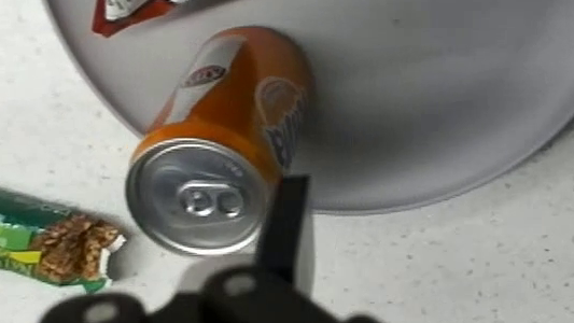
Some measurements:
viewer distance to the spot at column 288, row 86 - 0.337 metres
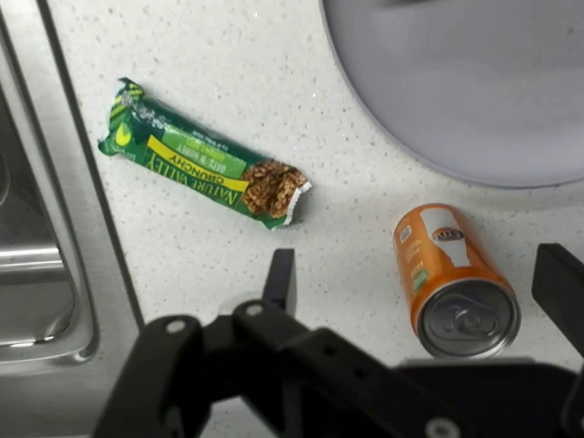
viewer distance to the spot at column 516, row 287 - 0.324 metres
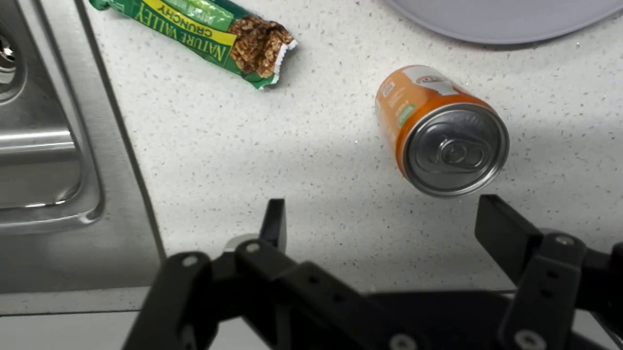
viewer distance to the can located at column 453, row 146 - 0.181 metres
